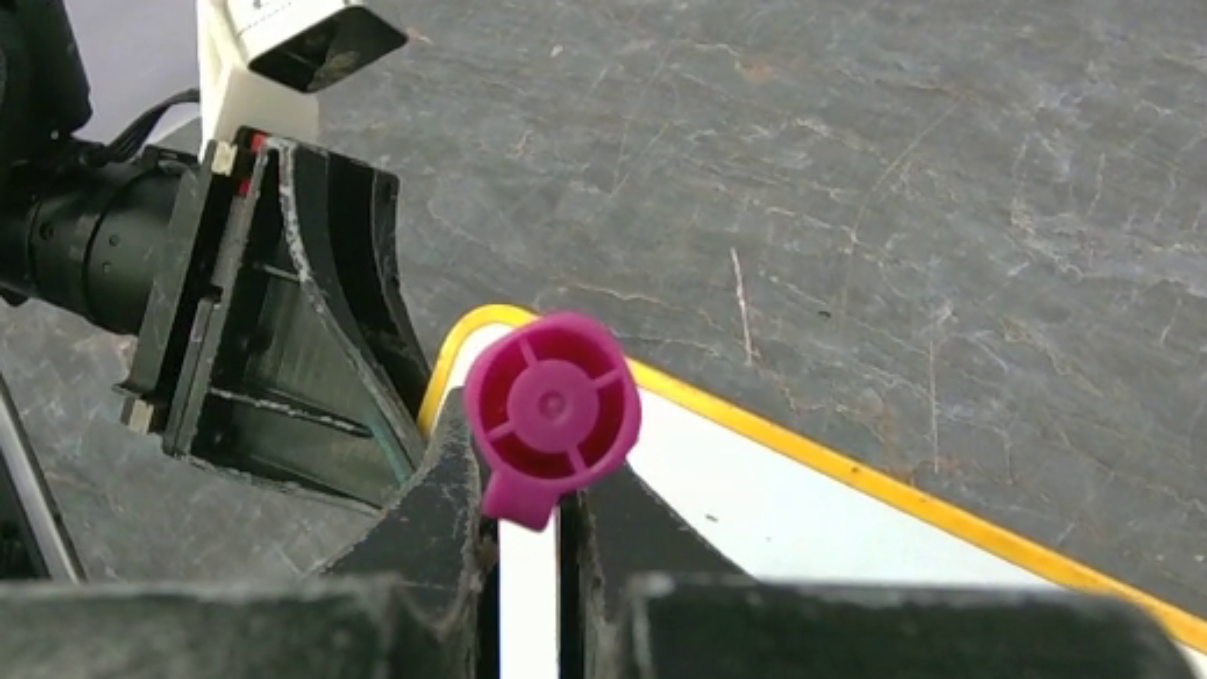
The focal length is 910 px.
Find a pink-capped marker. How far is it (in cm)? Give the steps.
Location: (552, 391)
Opposite edges: (475, 435), (637, 405)
Span in the image = √((637 - 475)² + (435 - 405)²) = 165 px
True span ≈ 1.7 cm
Distance from the camera = focal length × true span / span in the image = 910 × 1.7 / 165 = 9.4 cm
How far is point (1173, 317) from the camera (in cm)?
37.9
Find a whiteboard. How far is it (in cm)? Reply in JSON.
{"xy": [805, 515], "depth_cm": 22.5}
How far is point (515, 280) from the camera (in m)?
0.466
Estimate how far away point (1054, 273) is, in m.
0.404
